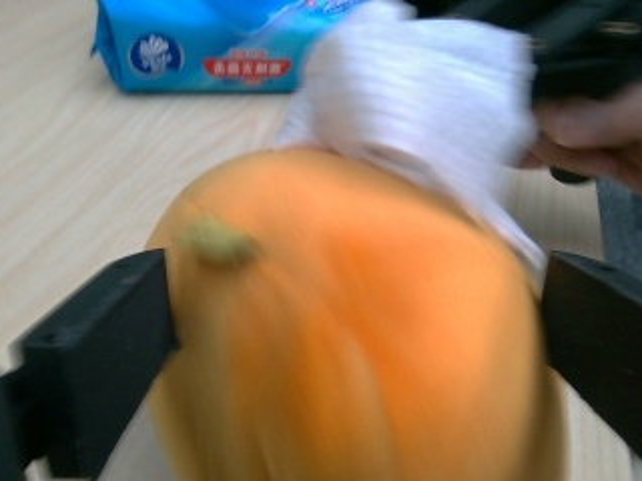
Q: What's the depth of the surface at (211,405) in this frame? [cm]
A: around 9.0cm
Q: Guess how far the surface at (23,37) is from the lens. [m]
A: around 0.357m
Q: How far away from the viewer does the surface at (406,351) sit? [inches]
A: around 3.5in
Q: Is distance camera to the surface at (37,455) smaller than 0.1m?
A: yes
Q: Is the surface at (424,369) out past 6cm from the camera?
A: yes
